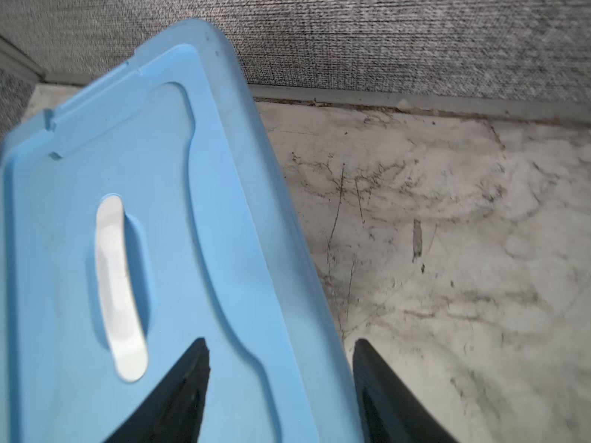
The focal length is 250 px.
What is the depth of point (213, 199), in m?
0.157
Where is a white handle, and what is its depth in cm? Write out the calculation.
Location: (121, 322)
Edges: (102, 201), (132, 381)
Size in the image = sqrt((132 - 102)^2 + (381 - 201)^2) = 182 px
Actual size: about 11.4 cm
Depth = focal length * actual size / size in the image = 250 * 11.4 / 182 = 15.7 cm
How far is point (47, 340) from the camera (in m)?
0.175
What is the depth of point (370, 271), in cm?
29.3
